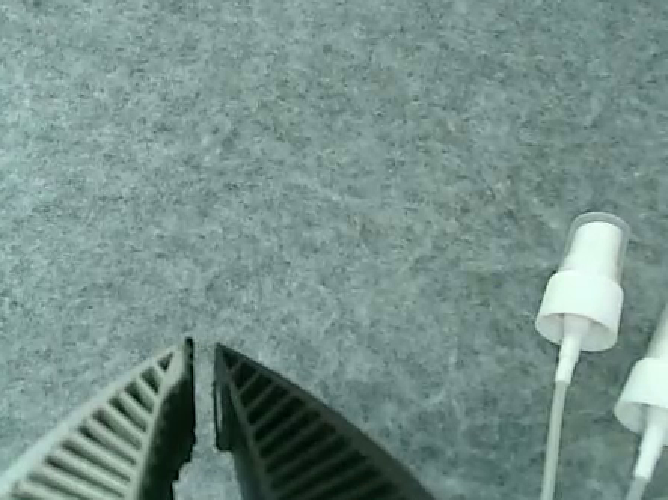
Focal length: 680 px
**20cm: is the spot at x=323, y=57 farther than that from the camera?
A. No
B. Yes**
B

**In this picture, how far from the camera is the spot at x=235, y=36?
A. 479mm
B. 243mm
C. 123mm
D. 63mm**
B

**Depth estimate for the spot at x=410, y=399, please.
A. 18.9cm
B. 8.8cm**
A

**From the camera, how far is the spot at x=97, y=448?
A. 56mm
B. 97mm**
B

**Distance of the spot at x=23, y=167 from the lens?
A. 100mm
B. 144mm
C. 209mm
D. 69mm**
C

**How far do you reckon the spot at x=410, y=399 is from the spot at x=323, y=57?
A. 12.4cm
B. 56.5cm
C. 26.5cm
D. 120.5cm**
A

